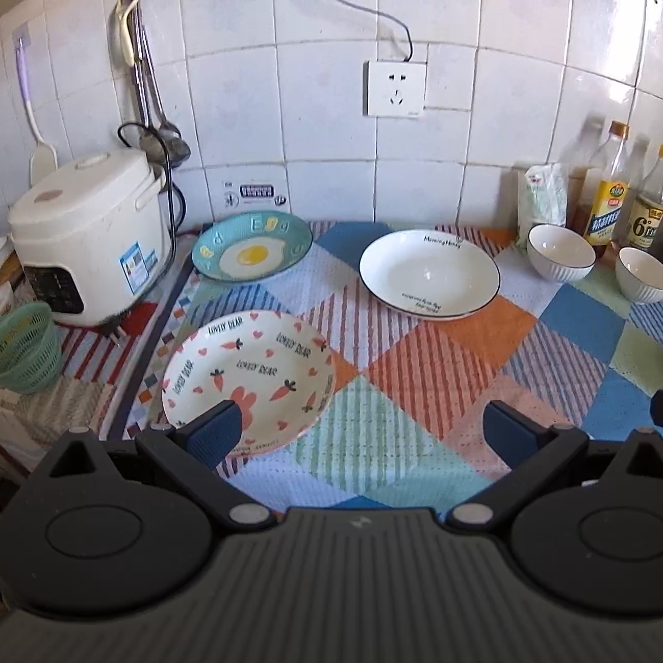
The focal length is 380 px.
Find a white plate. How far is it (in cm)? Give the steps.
Position in the image: (431, 275)
Endpoints: (363, 254), (496, 293)
Size in pixels = √((496 - 363)² + (293 - 254)²) = 139 px
True size ≈ 19.9 cm
Depth = focal length × true size / size in pixels = 380 × 19.9 / 139 = 54.4 cm
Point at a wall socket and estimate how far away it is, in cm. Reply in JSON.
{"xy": [394, 83], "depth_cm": 48.8}
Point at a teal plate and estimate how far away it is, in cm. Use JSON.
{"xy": [253, 245], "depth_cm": 60.6}
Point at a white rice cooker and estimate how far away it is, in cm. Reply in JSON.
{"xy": [92, 240], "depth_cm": 38.8}
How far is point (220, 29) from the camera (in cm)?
41.9
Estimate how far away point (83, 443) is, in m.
0.07
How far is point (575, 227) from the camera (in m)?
0.60
